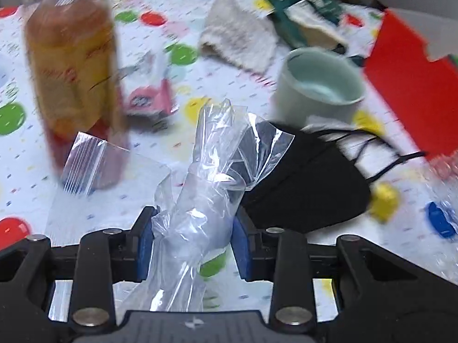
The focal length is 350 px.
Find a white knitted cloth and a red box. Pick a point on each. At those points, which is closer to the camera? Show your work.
White knitted cloth: at (236, 34), depth ≈ 43.4 cm
Red box: at (428, 94), depth ≈ 32.3 cm
Depths: 32.3 < 43.4
Closer to the camera: red box
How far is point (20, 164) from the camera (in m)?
0.30
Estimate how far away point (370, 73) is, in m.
0.43
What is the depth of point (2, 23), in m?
0.49
